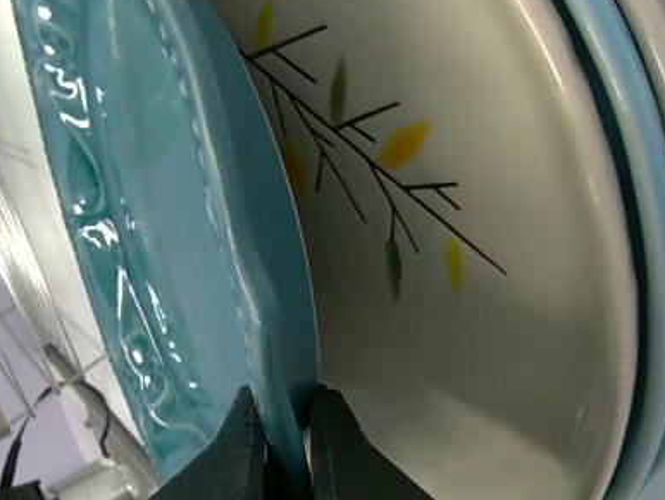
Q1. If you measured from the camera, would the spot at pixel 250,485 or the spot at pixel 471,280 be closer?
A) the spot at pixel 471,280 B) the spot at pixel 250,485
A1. B)

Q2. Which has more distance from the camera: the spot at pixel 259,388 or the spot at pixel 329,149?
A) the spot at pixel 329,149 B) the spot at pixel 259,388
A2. A)

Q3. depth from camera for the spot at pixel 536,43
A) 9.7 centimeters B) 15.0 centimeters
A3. A)

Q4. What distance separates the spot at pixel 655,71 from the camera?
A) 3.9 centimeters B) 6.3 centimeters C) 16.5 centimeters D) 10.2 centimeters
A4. D)

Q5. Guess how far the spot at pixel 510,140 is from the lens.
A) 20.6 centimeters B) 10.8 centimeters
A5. B)

